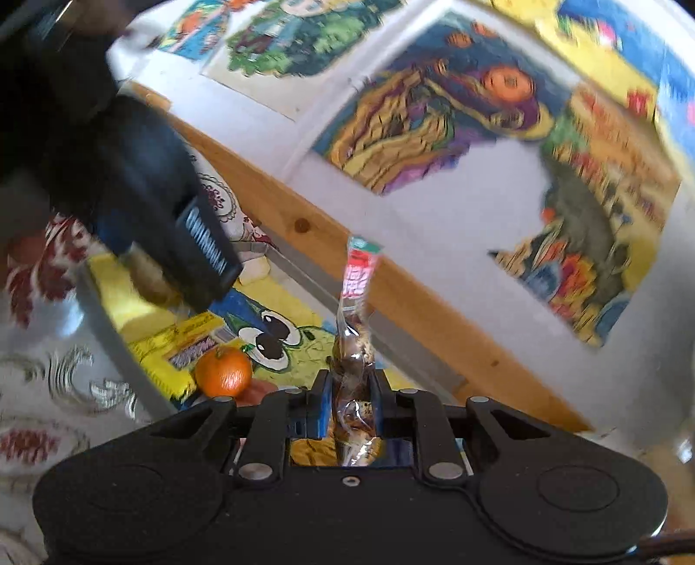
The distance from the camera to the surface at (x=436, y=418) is 8 cm.
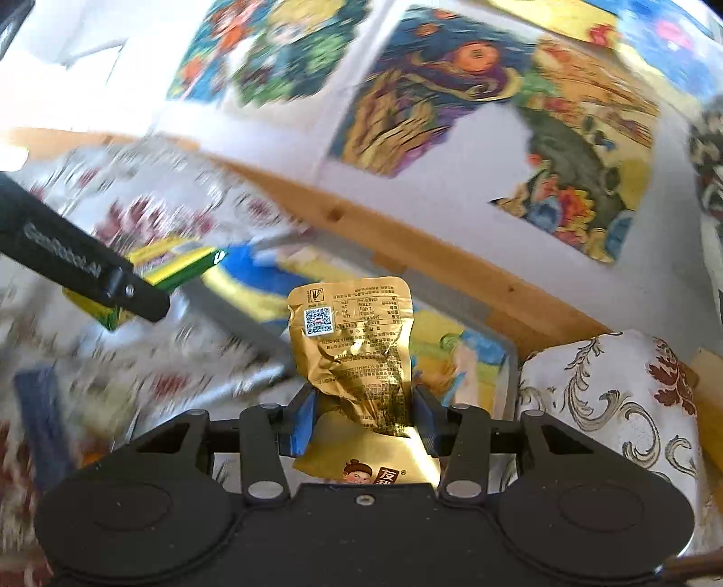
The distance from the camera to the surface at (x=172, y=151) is 41 cm.
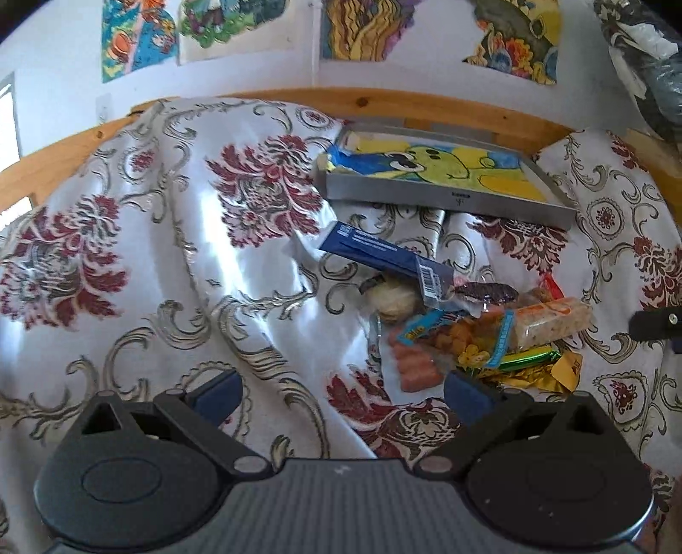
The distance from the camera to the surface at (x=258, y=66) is 50 cm.
